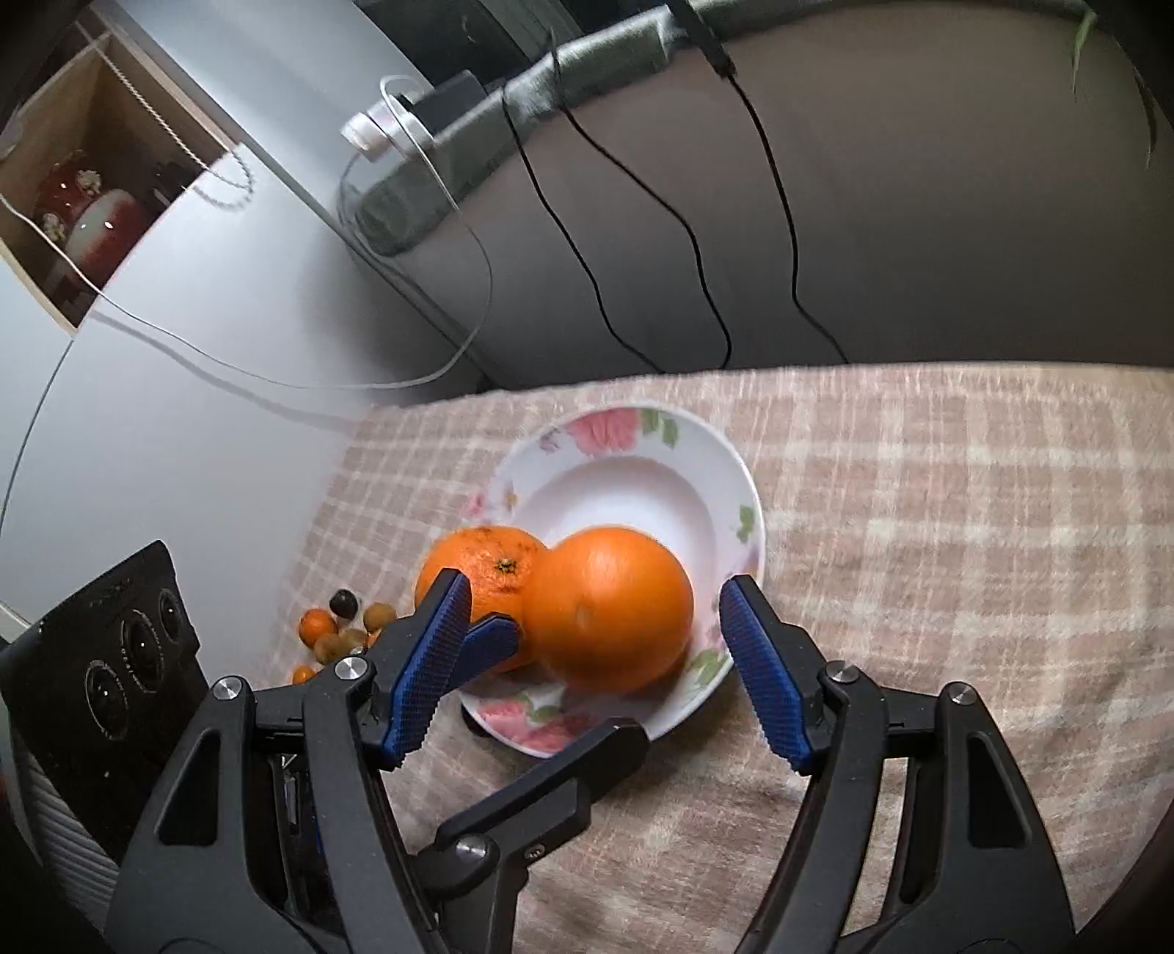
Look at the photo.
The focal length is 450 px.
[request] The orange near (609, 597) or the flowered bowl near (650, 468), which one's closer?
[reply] the orange
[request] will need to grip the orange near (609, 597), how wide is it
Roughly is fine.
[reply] 6cm
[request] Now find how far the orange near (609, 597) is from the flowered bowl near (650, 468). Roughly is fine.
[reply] 10cm
